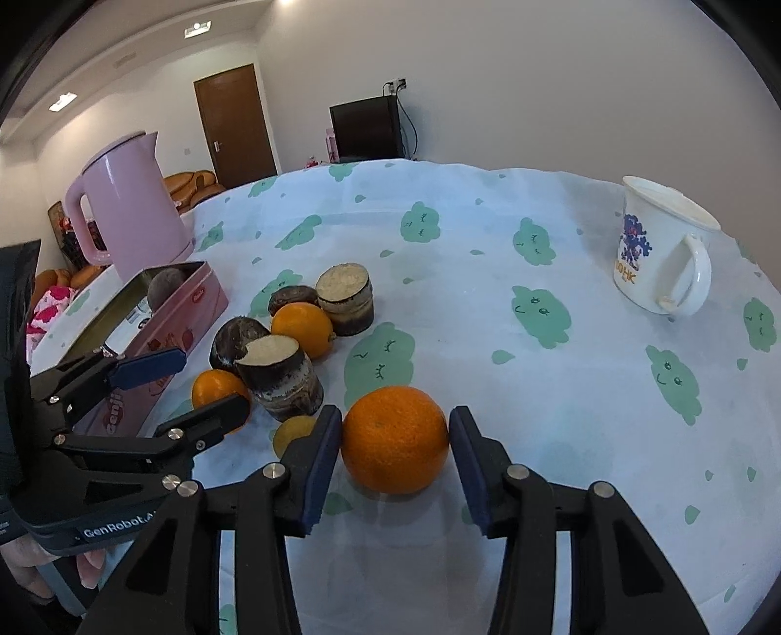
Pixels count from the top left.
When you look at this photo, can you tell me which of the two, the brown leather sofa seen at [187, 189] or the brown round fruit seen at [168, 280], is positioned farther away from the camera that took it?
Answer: The brown leather sofa.
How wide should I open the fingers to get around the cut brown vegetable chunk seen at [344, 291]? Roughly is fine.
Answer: About 34 millimetres.
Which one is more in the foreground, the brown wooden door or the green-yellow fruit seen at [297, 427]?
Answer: The green-yellow fruit.
